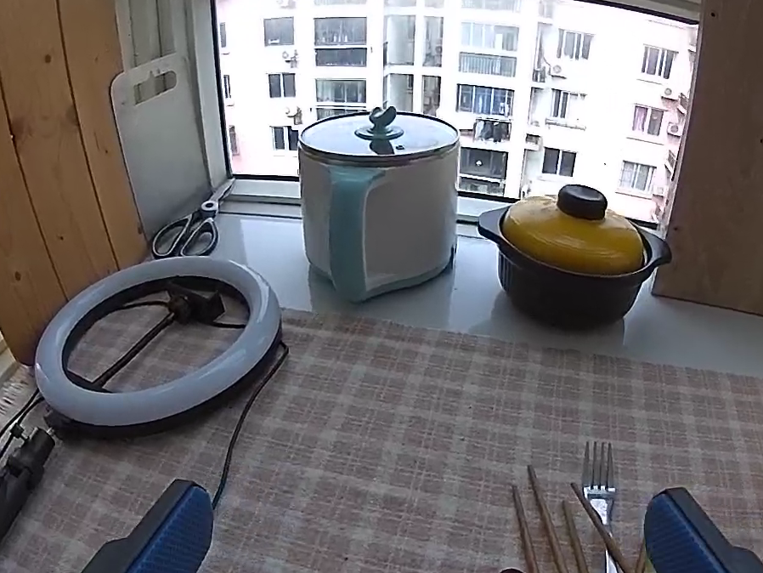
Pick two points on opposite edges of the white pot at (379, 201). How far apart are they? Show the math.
Real size ≈ 19.3 cm
Edge pixels: (377, 107), (386, 293)
Size in pixels = √((386 - 377)² + (293 - 107)²) = 186 px
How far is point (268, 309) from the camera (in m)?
0.47
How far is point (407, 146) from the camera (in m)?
0.49
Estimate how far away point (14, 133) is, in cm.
35.8
